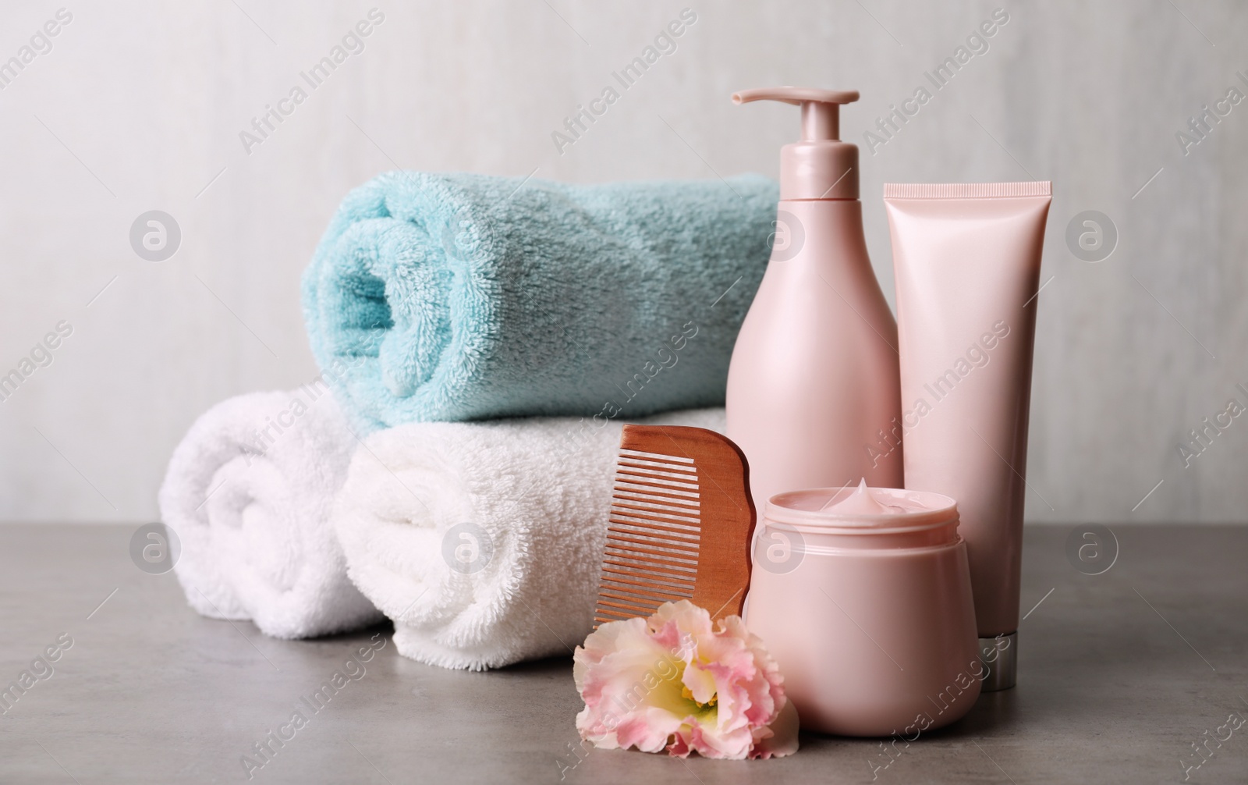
**0.4 m — is the rolled white towel at x=486, y=533 closer than that to the camera?**
No

**Which of the point at x=424, y=294 and the pink cream jar is at the front, depth-wise?**
The pink cream jar

**What's the distance to the wooden comb from the camera position?**
About 0.637 m

**what's the real distance the pink cosmetic tube at x=970, y=374 to the rolled turquoise towel at x=532, y=296**
About 0.170 m

